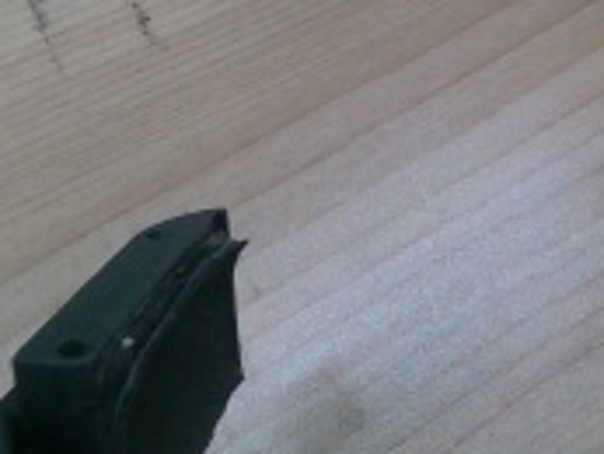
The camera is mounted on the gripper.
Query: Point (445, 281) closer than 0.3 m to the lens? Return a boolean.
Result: True
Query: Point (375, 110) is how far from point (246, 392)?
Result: 0.065 m.
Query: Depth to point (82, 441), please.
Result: 0.070 m.
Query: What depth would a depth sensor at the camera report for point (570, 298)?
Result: 0.145 m.
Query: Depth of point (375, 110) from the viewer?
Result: 0.165 m.
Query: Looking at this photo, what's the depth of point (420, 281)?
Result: 0.151 m.
